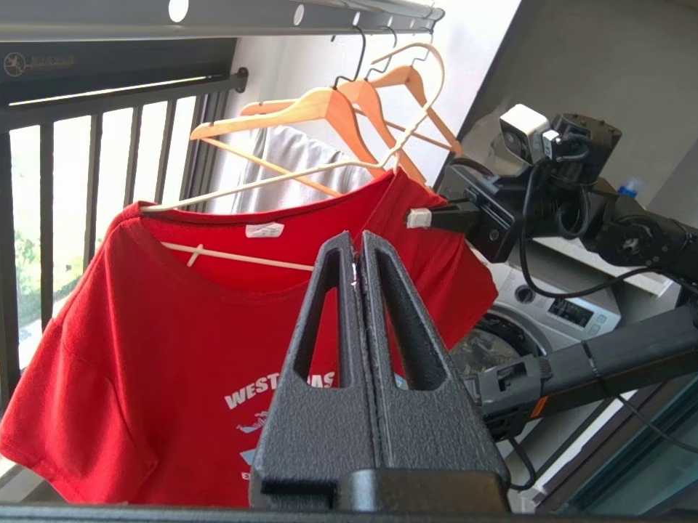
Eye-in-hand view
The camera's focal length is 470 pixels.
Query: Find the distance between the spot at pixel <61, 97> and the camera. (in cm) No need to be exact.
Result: 88 centimeters
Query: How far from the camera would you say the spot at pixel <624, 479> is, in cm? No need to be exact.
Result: 165 centimeters
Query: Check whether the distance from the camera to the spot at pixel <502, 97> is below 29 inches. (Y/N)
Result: N
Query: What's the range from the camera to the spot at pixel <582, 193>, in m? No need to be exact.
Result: 0.47 meters
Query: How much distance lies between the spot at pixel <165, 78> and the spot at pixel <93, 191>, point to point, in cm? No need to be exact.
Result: 33 centimeters
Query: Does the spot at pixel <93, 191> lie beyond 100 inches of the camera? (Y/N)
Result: N
